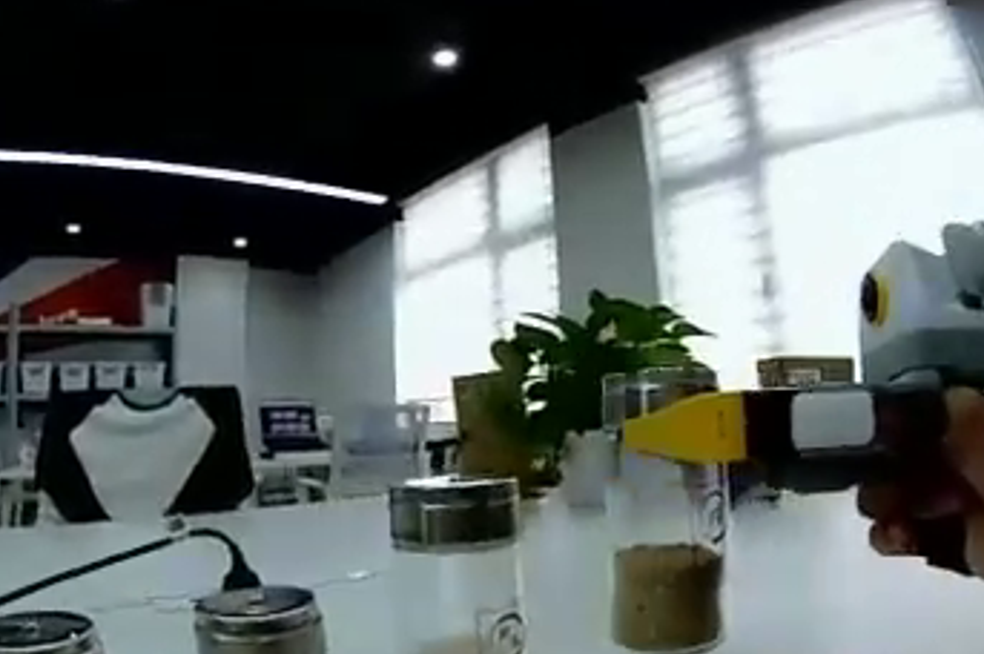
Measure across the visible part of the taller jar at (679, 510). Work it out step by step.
Physical span: about 5.0 cm
Edge pixels: (610, 513), (728, 509)
Span in pixels = sqrt((728 - 610)^2 + (513 - 509)^2) = 118 px
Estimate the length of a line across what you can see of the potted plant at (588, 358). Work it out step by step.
Physical span: about 30.5 cm
Edge pixels: (531, 450), (626, 299)
Span in pixels = sqrt((626 - 531)^2 + (450 - 299)^2) = 178 px
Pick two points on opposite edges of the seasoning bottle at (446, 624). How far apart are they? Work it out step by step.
Physical span: about 4.9 cm
Edge pixels: (400, 627), (524, 620)
Span in pixels = sqrt((524 - 400)^2 + (627 - 620)^2) = 124 px
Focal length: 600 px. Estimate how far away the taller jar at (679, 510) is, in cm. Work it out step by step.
Distance = focal length * physical span / span in pixels = 600 * 5.0 / 118 = 25.4 cm
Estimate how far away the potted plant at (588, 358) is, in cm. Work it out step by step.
Distance = focal length * physical span / span in pixels = 600 * 30.5 / 178 = 102.8 cm
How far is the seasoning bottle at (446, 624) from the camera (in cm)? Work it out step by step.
Distance = focal length * physical span / span in pixels = 600 * 4.9 / 124 = 23.7 cm
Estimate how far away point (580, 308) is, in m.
3.152
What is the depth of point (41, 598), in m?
0.415
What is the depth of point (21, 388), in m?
3.570
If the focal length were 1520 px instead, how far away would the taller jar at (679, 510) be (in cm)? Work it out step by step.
Distance = focal length * physical span / span in pixels = 1520 * 5.0 / 118 = 64.4 cm
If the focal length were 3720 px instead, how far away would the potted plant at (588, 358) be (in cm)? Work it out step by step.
Distance = focal length * physical span / span in pixels = 3720 * 30.5 / 178 = 637.4 cm
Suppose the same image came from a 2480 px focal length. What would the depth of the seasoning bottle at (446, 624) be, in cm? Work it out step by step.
Distance = focal length * physical span / span in pixels = 2480 * 4.9 / 124 = 98.0 cm
